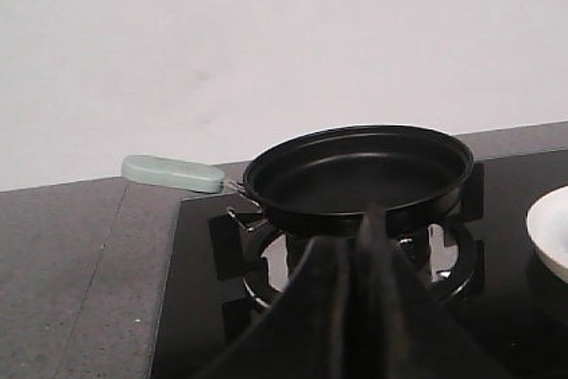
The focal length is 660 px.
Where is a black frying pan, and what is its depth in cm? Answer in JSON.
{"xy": [313, 184], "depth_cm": 52.3}
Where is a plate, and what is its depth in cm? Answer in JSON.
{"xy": [563, 219], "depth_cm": 53.0}
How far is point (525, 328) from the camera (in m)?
0.42
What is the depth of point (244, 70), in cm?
72.6
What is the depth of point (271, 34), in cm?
71.7
